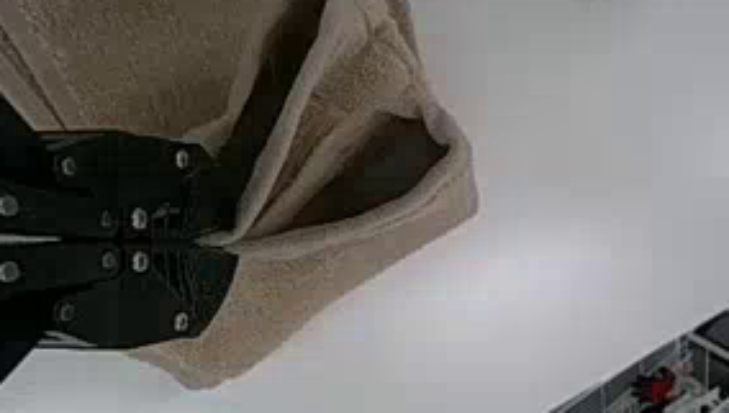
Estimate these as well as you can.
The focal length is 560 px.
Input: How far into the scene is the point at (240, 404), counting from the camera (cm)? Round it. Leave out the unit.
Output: 33
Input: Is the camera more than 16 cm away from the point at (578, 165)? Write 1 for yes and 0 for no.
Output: 1
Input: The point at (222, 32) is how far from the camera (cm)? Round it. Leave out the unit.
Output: 27
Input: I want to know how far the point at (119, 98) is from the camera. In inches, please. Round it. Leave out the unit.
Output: 10
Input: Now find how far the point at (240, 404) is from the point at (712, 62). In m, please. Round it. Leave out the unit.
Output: 0.41
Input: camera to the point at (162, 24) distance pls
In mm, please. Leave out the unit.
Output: 256
